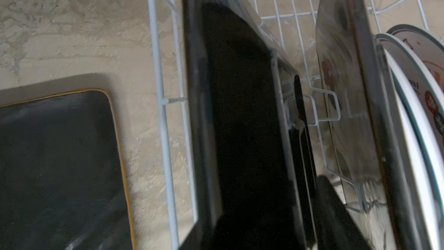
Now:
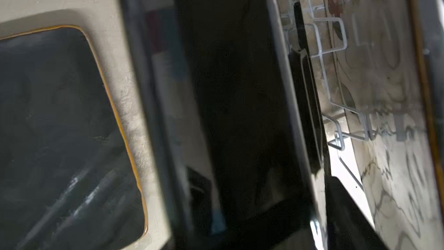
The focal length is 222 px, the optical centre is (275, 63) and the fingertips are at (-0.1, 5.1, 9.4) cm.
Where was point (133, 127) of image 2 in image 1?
[137, 190]
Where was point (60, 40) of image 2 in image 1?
[85, 102]
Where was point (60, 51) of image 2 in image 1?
[82, 112]
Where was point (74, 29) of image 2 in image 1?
[100, 92]
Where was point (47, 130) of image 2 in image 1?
[53, 190]
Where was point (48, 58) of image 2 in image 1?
[70, 118]
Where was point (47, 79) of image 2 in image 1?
[66, 139]
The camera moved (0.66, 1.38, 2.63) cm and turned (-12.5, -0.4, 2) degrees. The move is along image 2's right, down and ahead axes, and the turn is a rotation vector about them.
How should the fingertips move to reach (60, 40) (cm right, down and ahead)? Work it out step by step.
Match in image 1: (85, 102)
Lens distortion: small
Without the rotation = (85, 102) rotated by (12.5, 0.4, -2) degrees = (91, 60)
Parallax in x = 91 - 60 = 31 px
Pixels from centre = 91 - 275 = -184 px
Depth = (focal length · move right - pixels from centre · move ahead) / parallax = (222 · 0.66 - (-184) · 2.63) / 31 = (146.52 - (-483.92)) / 31 = 630.44 / 31 = 20.3 cm
Right of the camera ≈ -19.7 cm
Down from the camera ≈ -1.9 cm
Offset = (right, down, depth) - fingertips = (-19.7, -1.9, 20.3) - (-0.1, 5.1, 9.4) = (-19.6, -7.0, 10.9) cm
Would the fingertips close on that exact spot? no
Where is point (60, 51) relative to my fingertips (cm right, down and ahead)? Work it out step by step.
Match in image 1: (82, 112)
Lens distortion: small
Without the rotation = (82, 112) rotated by (12.5, 0.4, -2) degrees = (91, 69)
Parallax in x = 91 - 60 = 31 px
Pixels from centre = 91 - 275 = -184 px
Depth = (focal length · move right - pixels from centre · move ahead) / parallax = (222 · 0.66 - (-184) · 2.63) / 31 = (146.52 - (-483.92)) / 31 = 630.44 / 31 = 20.3 cm
Right of the camera ≈ -19.8 cm
Down from the camera ≈ -1.0 cm
Offset = (right, down, depth) - fingertips = (-19.8, -1.0, 20.3) - (-0.1, 5.1, 9.4) = (-19.7, -6.1, 10.9) cm
Would the fingertips close on that exact spot? no
